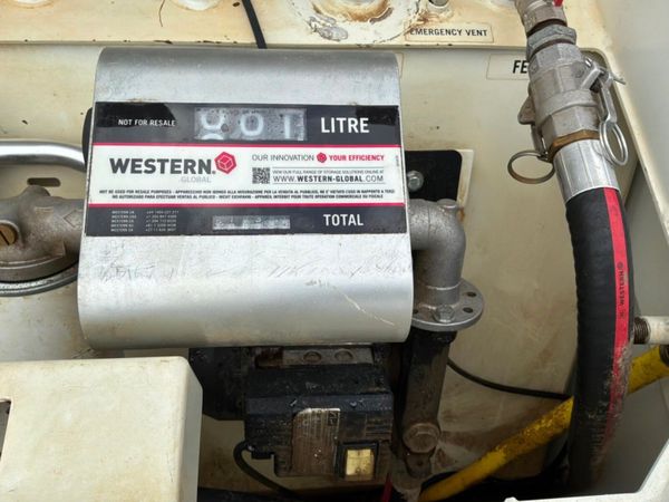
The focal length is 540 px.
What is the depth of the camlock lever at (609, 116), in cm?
42.0
